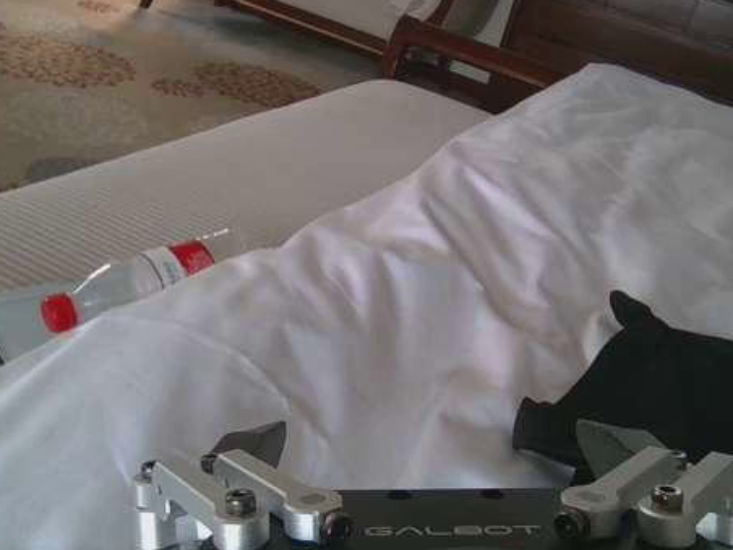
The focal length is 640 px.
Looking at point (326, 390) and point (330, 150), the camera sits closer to point (326, 390).
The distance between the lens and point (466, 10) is two hundred eighty-seven centimetres.
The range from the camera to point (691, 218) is sixty-nine centimetres.
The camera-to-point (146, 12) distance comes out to three hundred thirty-two centimetres.
